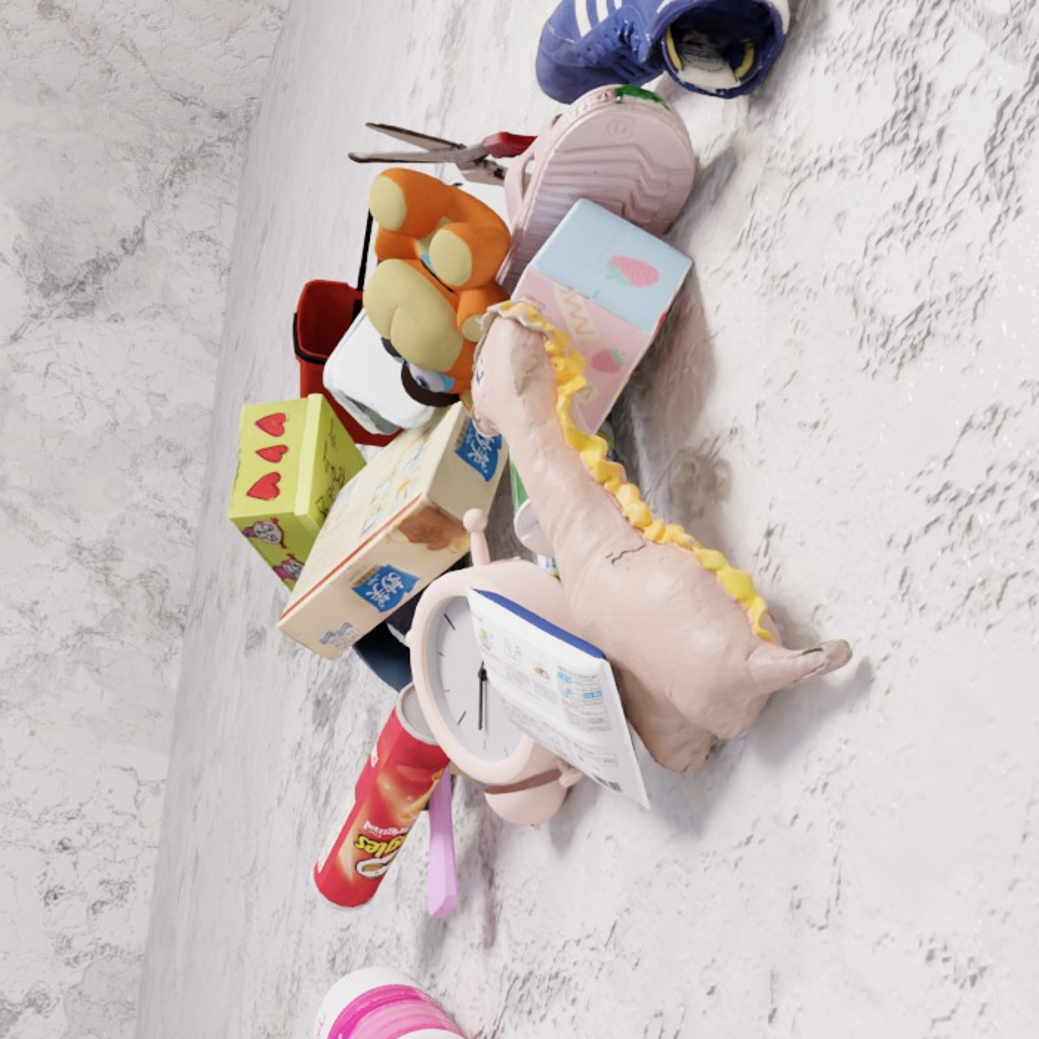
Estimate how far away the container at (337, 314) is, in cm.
122.7
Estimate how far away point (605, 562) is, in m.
0.634
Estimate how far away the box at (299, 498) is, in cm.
121.6
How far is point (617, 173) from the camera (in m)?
0.818
